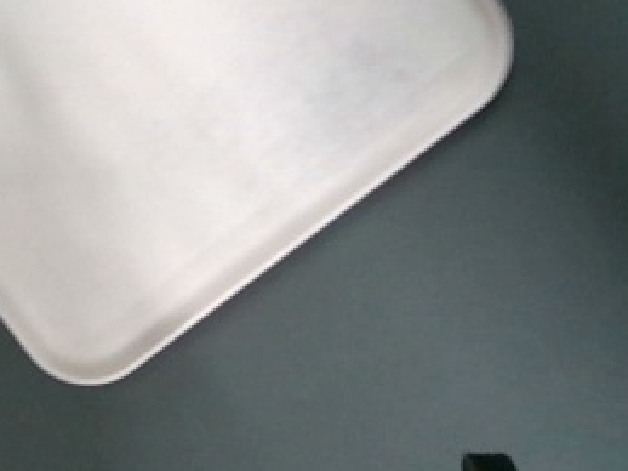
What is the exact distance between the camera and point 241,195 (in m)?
0.448

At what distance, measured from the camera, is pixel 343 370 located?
18.13 inches

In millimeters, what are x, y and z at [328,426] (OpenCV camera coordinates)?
(6, 91, 463)

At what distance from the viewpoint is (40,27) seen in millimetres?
435

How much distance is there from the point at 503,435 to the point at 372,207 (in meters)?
0.126

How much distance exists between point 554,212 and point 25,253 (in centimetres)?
25.4

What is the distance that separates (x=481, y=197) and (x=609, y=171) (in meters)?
0.061

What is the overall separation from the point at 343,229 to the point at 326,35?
3.66 inches

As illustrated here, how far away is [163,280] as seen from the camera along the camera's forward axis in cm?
45.2

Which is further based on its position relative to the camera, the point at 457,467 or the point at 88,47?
the point at 457,467

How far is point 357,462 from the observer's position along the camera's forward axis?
466 millimetres

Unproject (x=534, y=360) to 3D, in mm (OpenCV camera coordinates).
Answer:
(104, 59, 462)

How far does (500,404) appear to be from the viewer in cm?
46.4

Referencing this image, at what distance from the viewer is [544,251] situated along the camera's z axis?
456mm

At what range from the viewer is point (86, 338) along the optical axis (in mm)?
454

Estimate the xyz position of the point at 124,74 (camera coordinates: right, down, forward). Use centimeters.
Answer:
(-9.1, -7.8, 43.9)

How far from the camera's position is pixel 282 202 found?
0.449m

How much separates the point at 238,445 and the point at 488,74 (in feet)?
0.706

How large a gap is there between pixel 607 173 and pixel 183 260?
20.6 centimetres
